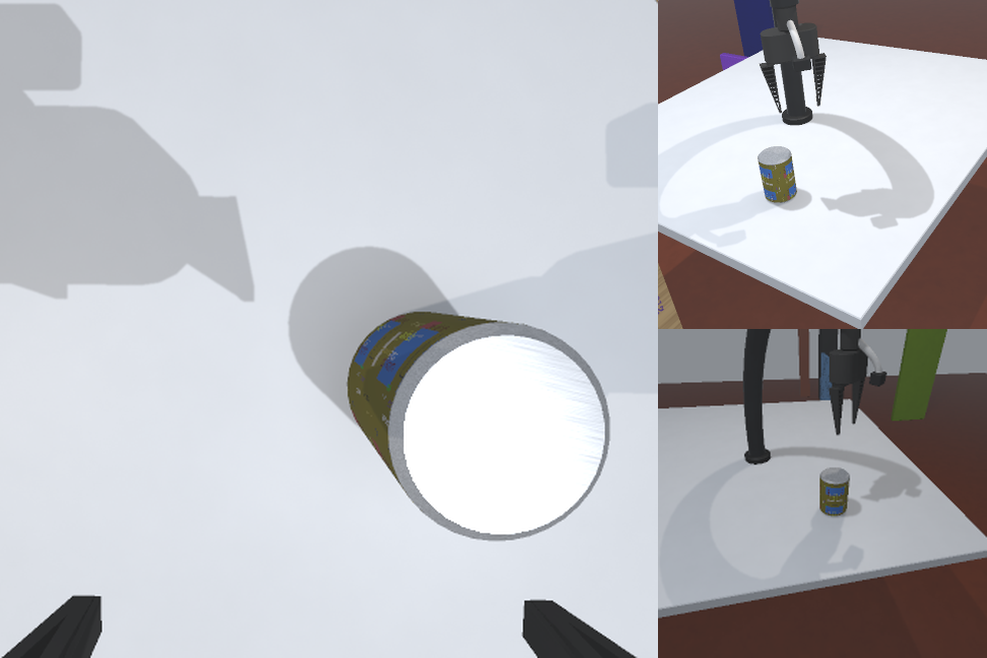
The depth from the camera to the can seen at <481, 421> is two hundred seven millimetres.
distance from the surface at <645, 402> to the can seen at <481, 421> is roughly one hundred sixty-five millimetres
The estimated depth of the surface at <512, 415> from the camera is two hundred eight millimetres.
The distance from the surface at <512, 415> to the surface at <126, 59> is two hundred forty-one millimetres.
